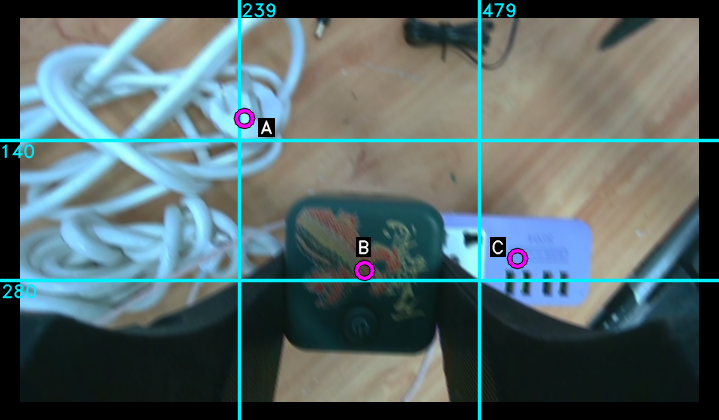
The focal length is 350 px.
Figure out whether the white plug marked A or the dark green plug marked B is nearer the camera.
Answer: dark green plug
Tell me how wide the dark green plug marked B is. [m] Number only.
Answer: 0.053
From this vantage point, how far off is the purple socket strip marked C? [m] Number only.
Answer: 0.188
